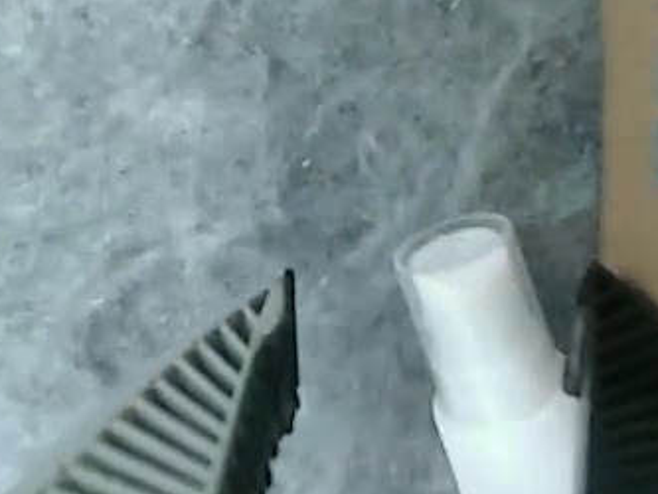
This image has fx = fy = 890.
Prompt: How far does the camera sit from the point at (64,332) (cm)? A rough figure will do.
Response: That's 14 centimeters.

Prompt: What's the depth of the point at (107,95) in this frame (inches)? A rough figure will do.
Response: Around 5 inches.

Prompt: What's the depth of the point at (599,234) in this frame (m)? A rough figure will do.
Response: 0.13 meters.

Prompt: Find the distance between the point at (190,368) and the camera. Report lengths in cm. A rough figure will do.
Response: Close to 11 centimeters.

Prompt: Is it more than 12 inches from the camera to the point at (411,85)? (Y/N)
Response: N

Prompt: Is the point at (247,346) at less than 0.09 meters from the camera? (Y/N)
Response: N

